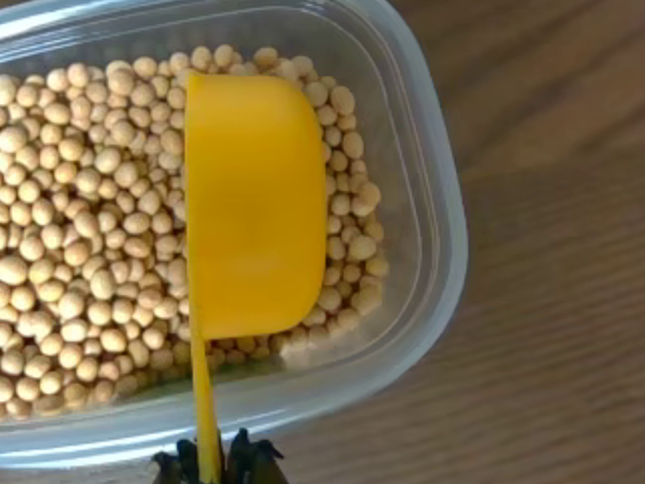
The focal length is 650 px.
- I need to know which is nearer the camera, the spot at pixel (77,217) or the spot at pixel (555,157). Reply in plain English.
- For the spot at pixel (77,217) versus the spot at pixel (555,157), closer to the camera is the spot at pixel (77,217).
- So how far away from us is the spot at pixel (623,215) in this picture? No need to be exact. Reply in plain English.
- The spot at pixel (623,215) appears at a camera distance of 255 millimetres.
- Please tell me the depth of the spot at pixel (617,398) as seen from the camera. No need to be exact. Reply in plain English.
- From the lens, the spot at pixel (617,398) is about 245 millimetres away.
- How far away from the viewer does the spot at pixel (435,7) sit? No need to be exact. Reply in plain English.
- Along the camera's viewing axis, the spot at pixel (435,7) is 257 millimetres out.
- Need depth of the spot at pixel (424,119) from the camera. No need to be exact. Reply in plain English.
- The estimated depth of the spot at pixel (424,119) from the camera is 171 millimetres.
- In this picture, how far from the camera is the spot at pixel (81,258)? No need to be exact. Reply in plain English.
- The estimated depth of the spot at pixel (81,258) from the camera is 170 millimetres.
